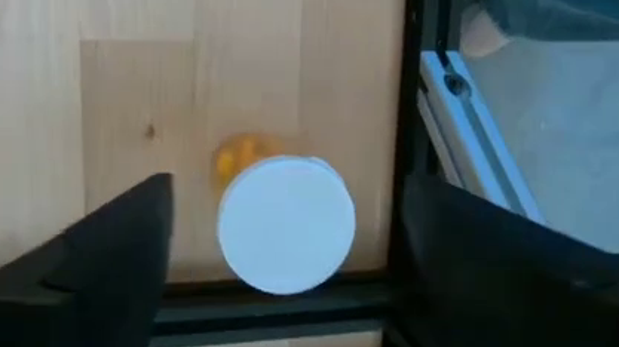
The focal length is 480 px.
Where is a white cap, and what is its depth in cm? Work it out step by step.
Location: (285, 215)
Edges: (286, 156), (286, 294)
Span in pixels = 294 - 156 = 138 px
Real span ≈ 4.5 cm
Distance = focal length * real span / span in pixels = 480 * 4.5 / 138 = 15.7 cm
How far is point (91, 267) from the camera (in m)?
0.064
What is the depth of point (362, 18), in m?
0.218
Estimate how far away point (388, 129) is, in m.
0.228
